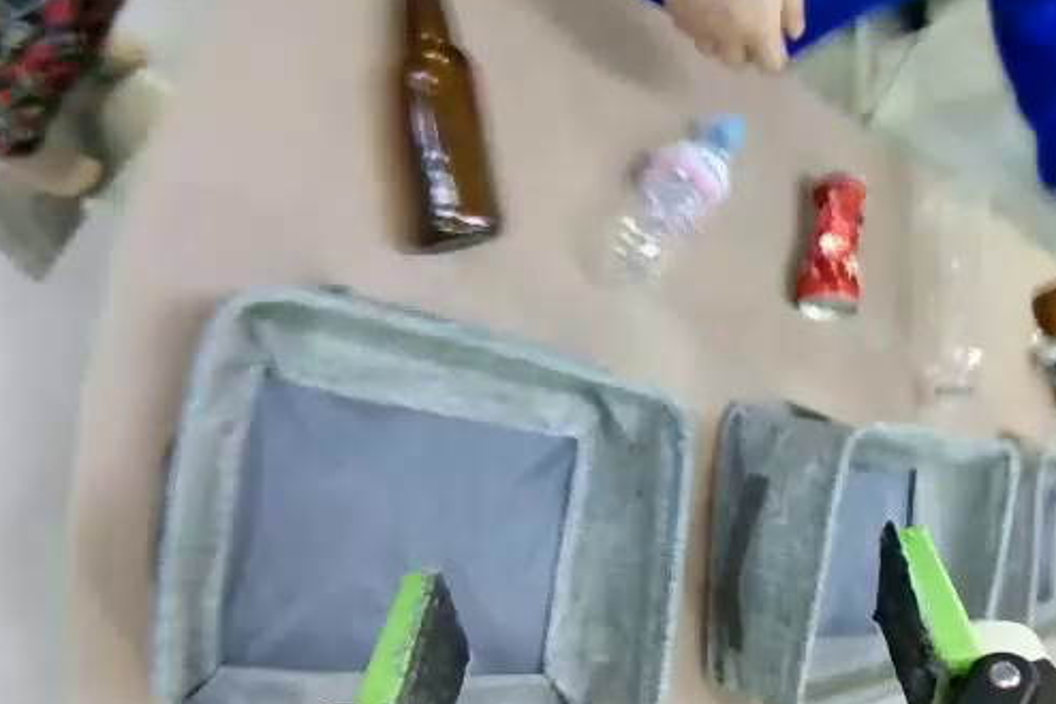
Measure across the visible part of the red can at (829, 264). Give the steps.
Physical span ≈ 12.4 cm
Edges: (827, 320), (834, 177)
Span in pixels = √((834 − 827)² + (320 − 177)²) = 143 px
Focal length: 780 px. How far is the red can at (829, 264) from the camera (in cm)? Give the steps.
Distance = focal length × physical span ÷ span in pixels = 780 × 12.4 ÷ 143 = 67.6 cm
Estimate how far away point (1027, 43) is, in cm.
60.2
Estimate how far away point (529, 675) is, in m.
0.463
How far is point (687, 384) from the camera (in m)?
0.566
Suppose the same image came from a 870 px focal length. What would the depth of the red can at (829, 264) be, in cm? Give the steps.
Distance = focal length × physical span ÷ span in pixels = 870 × 12.4 ÷ 143 = 75.4 cm
